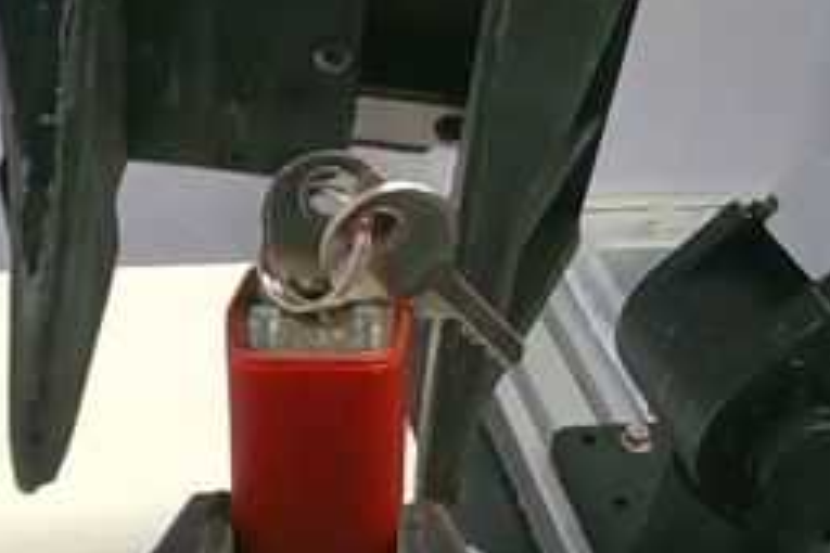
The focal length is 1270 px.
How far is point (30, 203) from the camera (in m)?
0.164
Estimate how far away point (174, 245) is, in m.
0.695
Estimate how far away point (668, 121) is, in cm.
73.1
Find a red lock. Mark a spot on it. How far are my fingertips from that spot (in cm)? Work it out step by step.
Where the fingertips would meet: pixel (310, 523), depth ≈ 14.9 cm
Red lock: pixel (317, 382), depth ≈ 12.1 cm
Ahead = object depth - fingertip depth = 12.1 - 14.9 = -2.8 cm
Right of the fingertips ≈ 0.1 cm
Down from the fingertips ≈ -1.7 cm
Total distance = √(ahead² + right² + down²) = √((-2.8)² + 0.1² + (-1.7)²) = 3.3 cm
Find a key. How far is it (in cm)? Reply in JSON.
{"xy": [411, 226], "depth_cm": 12.9}
